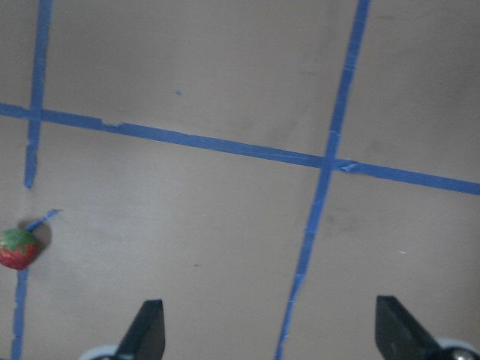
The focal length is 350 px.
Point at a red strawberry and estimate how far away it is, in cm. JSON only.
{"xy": [19, 245], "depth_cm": 27.9}
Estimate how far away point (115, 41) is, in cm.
27.5
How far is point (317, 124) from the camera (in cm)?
28.8
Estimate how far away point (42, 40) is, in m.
0.274
